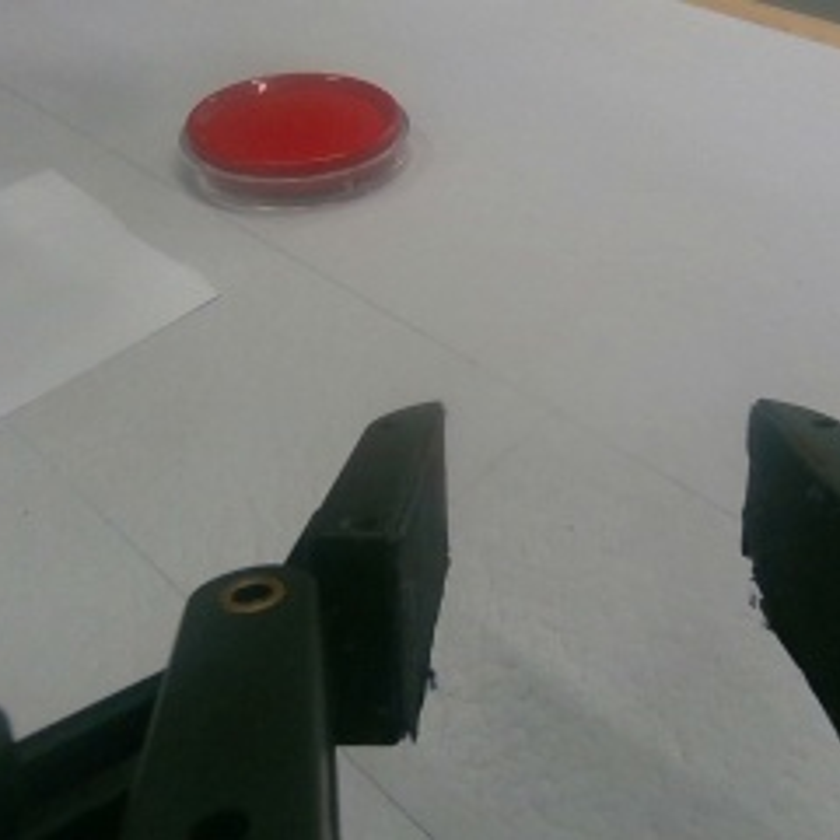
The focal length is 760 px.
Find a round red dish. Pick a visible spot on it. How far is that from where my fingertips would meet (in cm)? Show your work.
Where the fingertips would meet: pixel (590, 463), depth ≈ 11.2 cm
Round red dish: pixel (292, 138), depth ≈ 26.5 cm
Ahead = object depth - fingertip depth = 26.5 - 11.2 = 15.3 cm
Right of the fingertips ≈ -9.2 cm
Down from the fingertips ≈ -10.5 cm
Total distance = √(ahead² + right² + down²) = √(15.3² + (-9.2)² + (-10.5)²) = 20.7 cm
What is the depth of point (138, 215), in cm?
25.1
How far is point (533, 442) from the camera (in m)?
0.187
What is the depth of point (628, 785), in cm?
13.2
